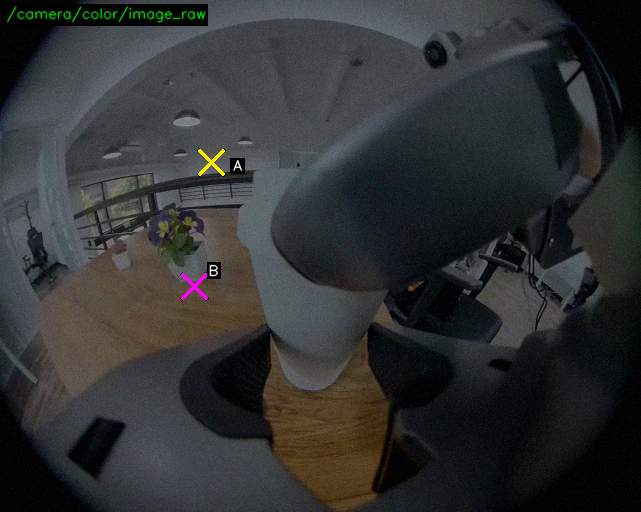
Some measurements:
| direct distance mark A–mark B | 654 cm |
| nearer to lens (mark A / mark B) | mark B |
